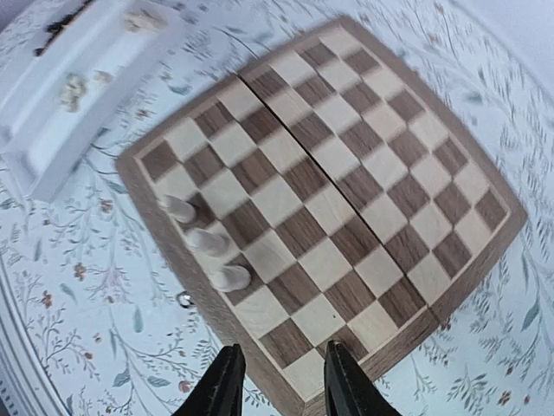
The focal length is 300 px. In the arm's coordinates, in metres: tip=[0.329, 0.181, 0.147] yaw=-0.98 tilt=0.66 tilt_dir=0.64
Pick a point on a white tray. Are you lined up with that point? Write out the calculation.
White tray: pixel (45, 139)
Where the gripper would land if lowered vertically: (288, 311)
Offset right in the image ≈ -0.300 m
Offset up in the image ≈ 0.182 m
Image right, in the arm's axes = (cos(yaw), sin(yaw)) = (cos(-0.98), sin(-0.98)) = (0.557, -0.830)
Image up, in the arm's axes = (-sin(yaw), cos(yaw)) = (0.830, 0.557)
Move = offset right * image right + offset up * image up = -0.300 * (0.557, -0.830) + 0.182 * (0.830, 0.557) = (-0.016, 0.350) m
Goal = tip + move = (0.329, 0.181) + (-0.016, 0.350) = (0.313, 0.531) m
Distance to move = sqrt((-0.016)^2 + 0.350^2) = 0.350 m
Lined up (within 0.02 m)? 0.350 >= 0.02, so no
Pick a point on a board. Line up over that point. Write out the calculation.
Board: pixel (364, 211)
Where the gripper would land if lowered vertically: (288, 311)
Offset right in the image ≈ 0.061 m
Offset up in the image ≈ 0.073 m
Image right, in the arm's axes = (cos(yaw), sin(yaw)) = (cos(-0.98), sin(-0.98)) = (0.557, -0.830)
Image up, in the arm's axes = (-sin(yaw), cos(yaw)) = (0.830, 0.557)
Move = offset right * image right + offset up * image up = 0.061 * (0.557, -0.830) + 0.073 * (0.830, 0.557) = (0.095, -0.010) m
Goal = tip + move = (0.329, 0.181) + (0.095, -0.010) = (0.424, 0.171) m
Distance to move = sqrt(0.095^2 + (-0.010)^2) = 0.096 m
Lined up before the move (within 0.02 m)? 0.096 >= 0.02, so no
